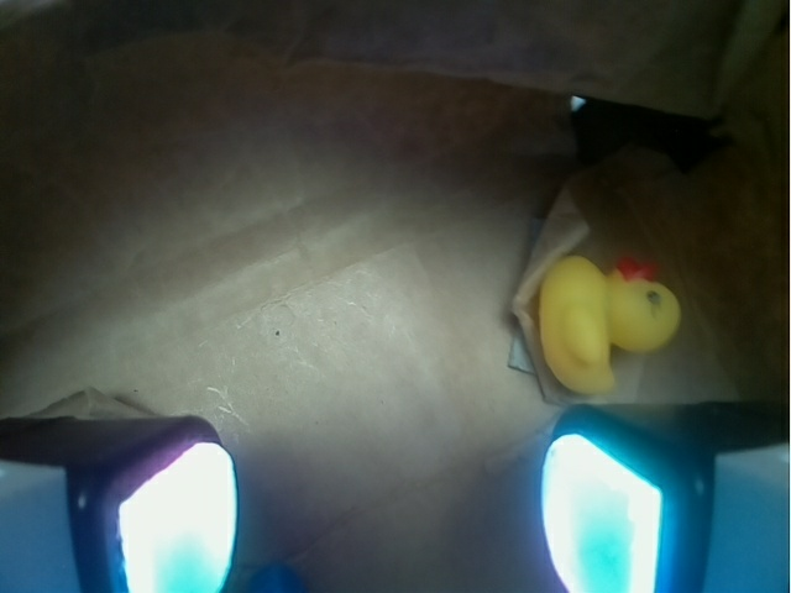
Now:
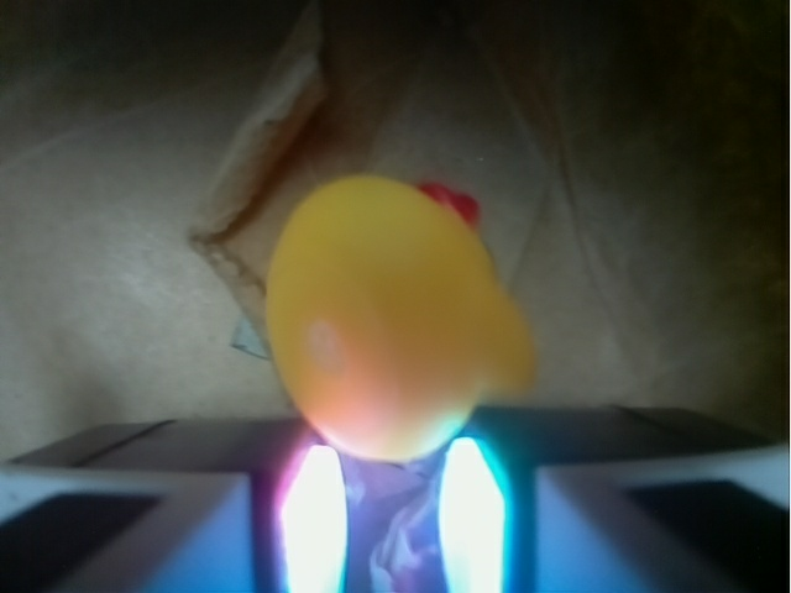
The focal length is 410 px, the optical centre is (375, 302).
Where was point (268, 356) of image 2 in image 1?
[533, 369]
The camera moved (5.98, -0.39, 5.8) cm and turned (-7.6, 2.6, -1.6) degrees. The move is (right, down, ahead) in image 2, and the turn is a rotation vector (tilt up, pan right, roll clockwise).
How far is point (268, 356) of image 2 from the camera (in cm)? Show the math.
Same point in image 1: (533, 369)
Lens distortion: small
With the camera's turn undone = (533, 369) rotated by (7.6, -2.6, 1.6) degrees = (509, 317)
Parallax in x = 509 - 268 = 241 px
Pixels from centre = 509 - 375 = 134 px
Depth = (focal length * move right - pixels from centre * move ahead) / parallax = (410 * 5.98 - 134 * 5.8) / 241 = (2451.8 - 777.2) / 241 = 1674.6 / 241 = 6.9 cm
